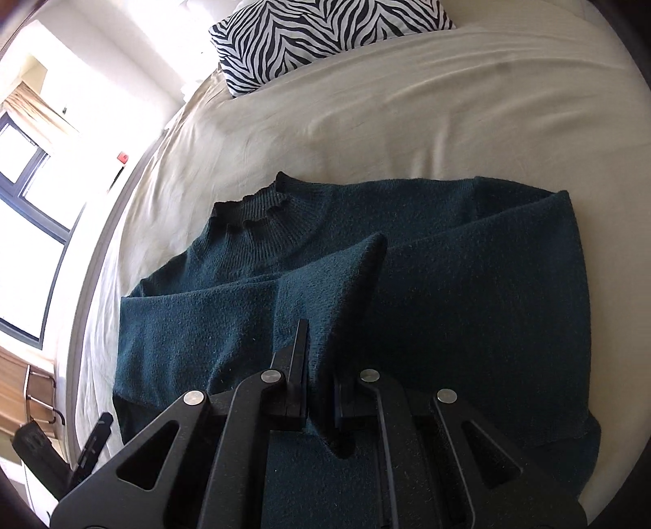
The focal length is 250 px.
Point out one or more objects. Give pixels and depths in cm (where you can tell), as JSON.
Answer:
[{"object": "sweater", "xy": [468, 305], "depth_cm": 12.9}, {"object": "dark-framed window", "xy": [25, 195]}]

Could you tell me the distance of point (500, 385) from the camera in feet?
0.32

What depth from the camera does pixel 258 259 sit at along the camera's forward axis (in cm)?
22.8

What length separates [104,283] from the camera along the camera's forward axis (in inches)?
17.47

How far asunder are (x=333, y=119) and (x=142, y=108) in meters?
2.25

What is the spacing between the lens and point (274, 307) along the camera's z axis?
0.19 m

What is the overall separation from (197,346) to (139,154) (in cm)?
215.5

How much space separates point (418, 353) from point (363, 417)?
82 millimetres

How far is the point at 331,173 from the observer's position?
23.8 centimetres

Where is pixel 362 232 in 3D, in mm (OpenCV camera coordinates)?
(34, -24, 195)

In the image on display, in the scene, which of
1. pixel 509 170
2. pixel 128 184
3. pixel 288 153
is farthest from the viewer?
pixel 128 184

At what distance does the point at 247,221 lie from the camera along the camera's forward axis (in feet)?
0.82

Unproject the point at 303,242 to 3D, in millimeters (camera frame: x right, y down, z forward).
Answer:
(-14, -18, 213)

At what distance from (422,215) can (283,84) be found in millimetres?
499

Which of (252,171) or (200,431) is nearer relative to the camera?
(200,431)

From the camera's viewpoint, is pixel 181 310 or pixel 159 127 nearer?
pixel 181 310

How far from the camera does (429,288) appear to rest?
144 mm

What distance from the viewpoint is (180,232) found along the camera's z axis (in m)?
0.33
